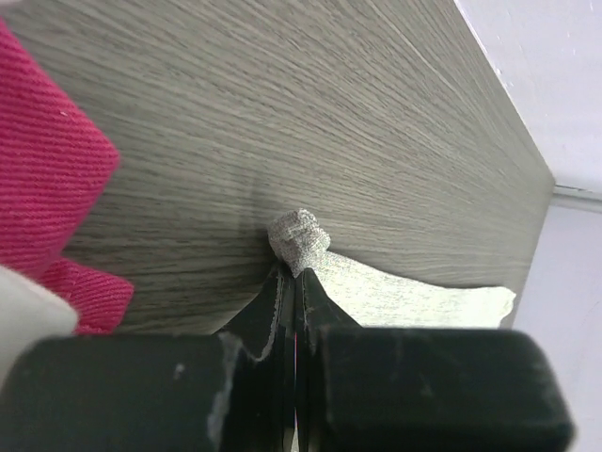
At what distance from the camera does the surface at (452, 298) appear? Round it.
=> 13 in
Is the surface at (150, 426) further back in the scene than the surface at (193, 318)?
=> No
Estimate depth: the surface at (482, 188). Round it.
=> 13 in
